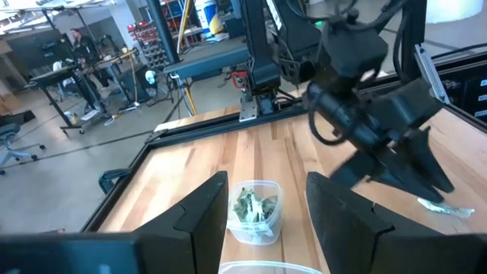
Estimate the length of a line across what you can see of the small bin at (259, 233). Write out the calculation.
Actual size ≈ 9.3 cm
Opposite edges: (253, 244), (255, 180)
Size in pixels = √((255 - 253)² + (244 - 180)²) = 64 px
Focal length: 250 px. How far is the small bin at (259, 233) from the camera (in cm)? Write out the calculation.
Distance = focal length × actual size / size in pixels = 250 × 9.3 / 64 = 36.3 cm
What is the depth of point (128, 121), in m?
3.69
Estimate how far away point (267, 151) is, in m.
0.55
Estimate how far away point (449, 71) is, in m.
0.58
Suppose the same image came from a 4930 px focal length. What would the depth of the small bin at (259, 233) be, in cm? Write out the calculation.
Distance = focal length × actual size / size in pixels = 4930 × 9.3 / 64 = 716.4 cm
